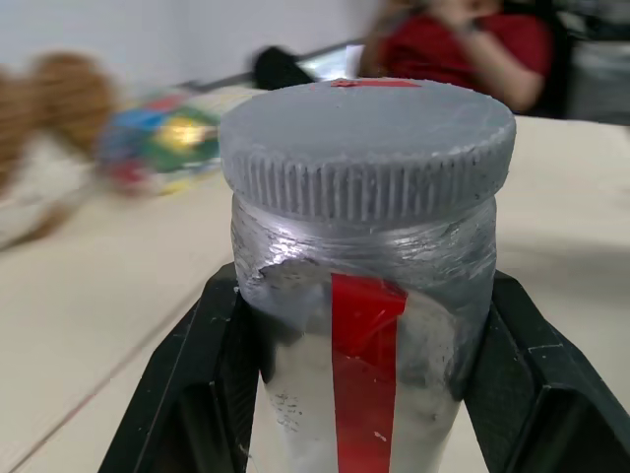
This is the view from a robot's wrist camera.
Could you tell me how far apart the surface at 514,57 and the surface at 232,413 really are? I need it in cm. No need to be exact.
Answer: My estimate is 103 cm.
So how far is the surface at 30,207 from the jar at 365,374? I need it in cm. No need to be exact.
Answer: The distance is about 36 cm.
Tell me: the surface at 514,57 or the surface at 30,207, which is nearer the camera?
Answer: The surface at 30,207 is nearer.
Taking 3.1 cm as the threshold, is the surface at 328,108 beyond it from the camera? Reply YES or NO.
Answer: YES
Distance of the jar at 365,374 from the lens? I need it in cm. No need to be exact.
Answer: Maybe 7 cm.
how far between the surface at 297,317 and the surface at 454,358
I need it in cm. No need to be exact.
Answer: Around 3 cm.
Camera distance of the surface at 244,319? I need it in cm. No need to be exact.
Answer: I'd estimate 7 cm.
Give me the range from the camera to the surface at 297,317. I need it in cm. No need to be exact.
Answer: Its depth is about 6 cm.
